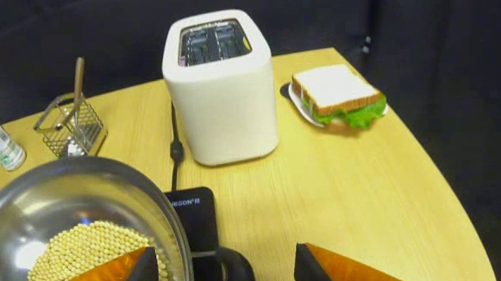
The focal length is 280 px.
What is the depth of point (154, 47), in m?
0.705
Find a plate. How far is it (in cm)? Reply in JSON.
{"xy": [303, 109], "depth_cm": 42.1}
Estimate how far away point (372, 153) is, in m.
0.347
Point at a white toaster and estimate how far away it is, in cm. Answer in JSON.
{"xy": [221, 90], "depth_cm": 29.2}
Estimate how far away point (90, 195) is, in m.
0.243
